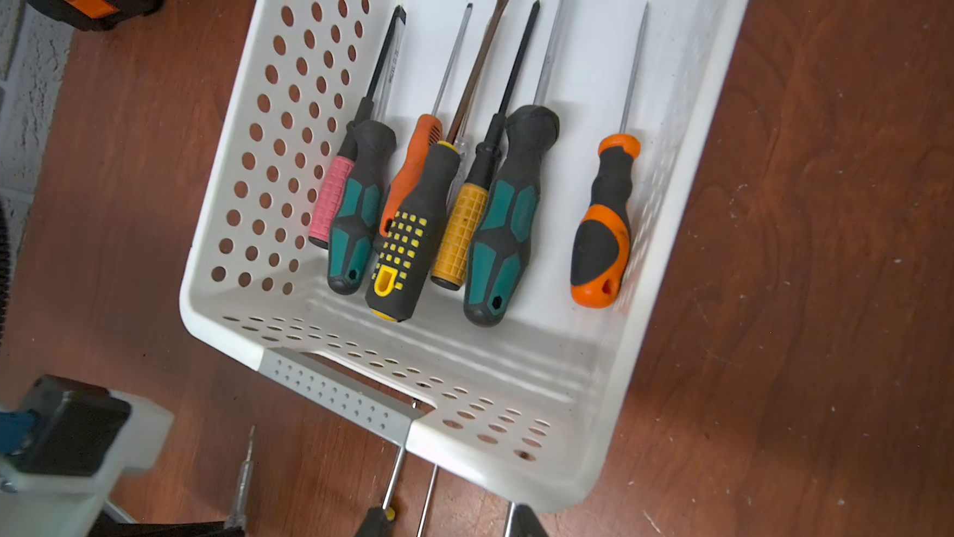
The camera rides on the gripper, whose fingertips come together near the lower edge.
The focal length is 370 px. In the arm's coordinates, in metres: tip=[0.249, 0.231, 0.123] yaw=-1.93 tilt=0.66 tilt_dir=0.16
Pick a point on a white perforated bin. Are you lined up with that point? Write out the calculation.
White perforated bin: at (525, 383)
Spot straight below the gripper: (481, 485)
Error right in the picture ≈ 0.003 m
Error up in the picture ≈ 0.027 m
Picture right, in the arm's axes = (cos(yaw), sin(yaw)) = (cos(-1.93), sin(-1.93)) = (-0.352, -0.936)
Picture up, in the arm's axes = (-sin(yaw), cos(yaw)) = (0.936, -0.352)
Move = error right × picture right + error up × picture up = 0.003 × (-0.352, -0.936) + 0.027 × (0.936, -0.352) = (0.024, -0.012) m
Goal = tip + move = (0.249, 0.231) + (0.024, -0.012) = (0.273, 0.219) m
Length of the move = √(0.024² + (-0.012)²) = 0.027 m
Lined up (within 0.02 m)? 0.027 ≥ 0.02, so no
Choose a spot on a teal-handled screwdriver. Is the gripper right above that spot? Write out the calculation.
Teal-handled screwdriver: at (500, 245)
Spot straight below the gripper: (481, 485)
Error right in the picture ≈ -0.004 m
Error up in the picture ≈ 0.093 m
Picture right, in the arm's axes = (cos(yaw), sin(yaw)) = (cos(-1.93), sin(-1.93)) = (-0.352, -0.936)
Picture up, in the arm's axes = (-sin(yaw), cos(yaw)) = (0.936, -0.352)
Move = error right × picture right + error up × picture up = -0.004 × (-0.352, -0.936) + 0.093 × (0.936, -0.352) = (0.088, -0.029) m
Goal = tip + move = (0.249, 0.231) + (0.088, -0.029) = (0.337, 0.202) m
Length of the move = √(0.088² + (-0.029)²) = 0.093 m
Lined up (within 0.02 m)? 0.093 ≥ 0.02, so no
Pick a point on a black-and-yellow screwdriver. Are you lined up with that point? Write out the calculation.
Black-and-yellow screwdriver: at (421, 218)
Spot straight below the gripper: (481, 485)
Error right in the picture ≈ -0.044 m
Error up in the picture ≈ 0.108 m
Picture right, in the arm's axes = (cos(yaw), sin(yaw)) = (cos(-1.93), sin(-1.93)) = (-0.352, -0.936)
Picture up, in the arm's axes = (-sin(yaw), cos(yaw)) = (0.936, -0.352)
Move = error right × picture right + error up × picture up = -0.044 × (-0.352, -0.936) + 0.108 × (0.936, -0.352) = (0.117, 0.003) m
Goal = tip + move = (0.249, 0.231) + (0.117, 0.003) = (0.366, 0.234) m
Length of the move = √(0.117² + 0.003²) = 0.117 m
Lined up (within 0.02 m)? 0.117 ≥ 0.02, so no
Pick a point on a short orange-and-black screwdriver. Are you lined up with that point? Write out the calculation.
Short orange-and-black screwdriver: at (601, 236)
Spot straight below the gripper: (481, 485)
Error right in the picture ≈ 0.044 m
Error up in the picture ≈ 0.093 m
Picture right, in the arm's axes = (cos(yaw), sin(yaw)) = (cos(-1.93), sin(-1.93)) = (-0.352, -0.936)
Picture up, in the arm's axes = (-sin(yaw), cos(yaw)) = (0.936, -0.352)
Move = error right × picture right + error up × picture up = 0.044 × (-0.352, -0.936) + 0.093 × (0.936, -0.352) = (0.072, -0.074) m
Goal = tip + move = (0.249, 0.231) + (0.072, -0.074) = (0.321, 0.157) m
Length of the move = √(0.072² + (-0.074)²) = 0.103 m
Lined up (within 0.02 m)? 0.103 ≥ 0.02, so no
